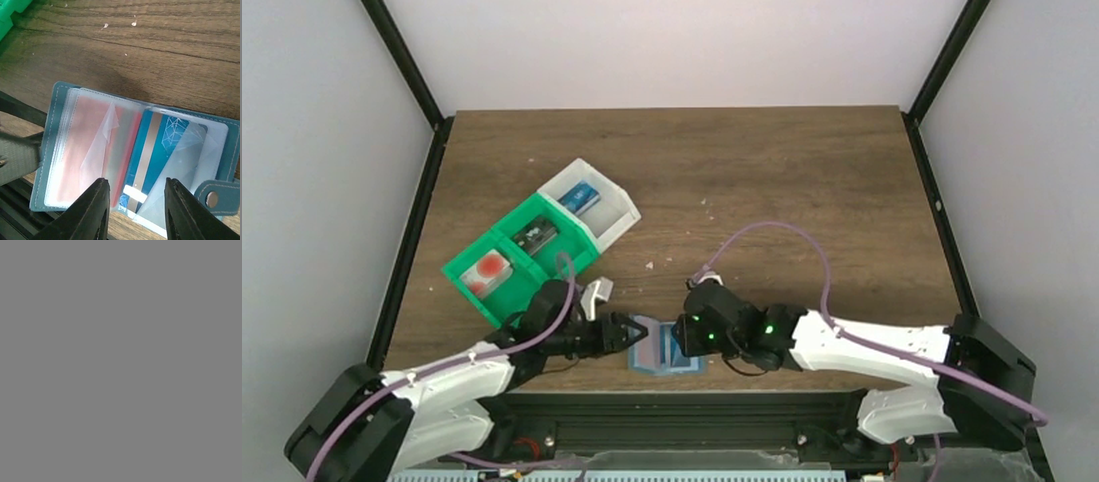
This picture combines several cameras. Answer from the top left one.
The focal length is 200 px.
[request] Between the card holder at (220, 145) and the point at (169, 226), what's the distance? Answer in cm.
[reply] approx. 7.0 centimeters
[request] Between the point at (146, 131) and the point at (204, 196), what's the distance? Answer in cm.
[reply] approx. 6.7 centimeters
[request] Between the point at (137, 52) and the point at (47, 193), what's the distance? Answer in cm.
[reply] approx. 14.1 centimeters
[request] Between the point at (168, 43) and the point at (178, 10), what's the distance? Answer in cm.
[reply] approx. 3.0 centimeters
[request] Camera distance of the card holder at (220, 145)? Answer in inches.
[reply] approx. 5.1 inches
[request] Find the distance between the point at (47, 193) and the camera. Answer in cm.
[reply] approx. 14.6 centimeters
